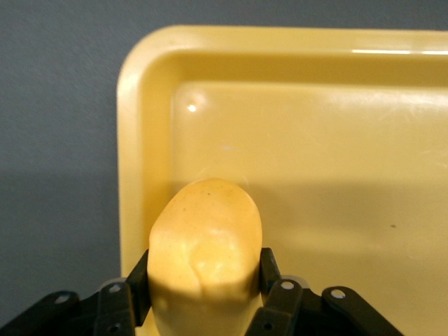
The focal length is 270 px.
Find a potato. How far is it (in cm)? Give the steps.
Location: (207, 237)
Edges: (148, 257), (260, 257)
Apparent size = 260 - 148 = 112 px
True size ≈ 5.5 cm
Distance from the camera = focal length · true size / apparent size = 270 · 5.5 / 112 = 13.3 cm
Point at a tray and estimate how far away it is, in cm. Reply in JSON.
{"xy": [322, 153], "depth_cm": 18.1}
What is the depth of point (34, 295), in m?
0.201
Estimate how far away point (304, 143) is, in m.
0.180
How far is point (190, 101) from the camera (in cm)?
17.8
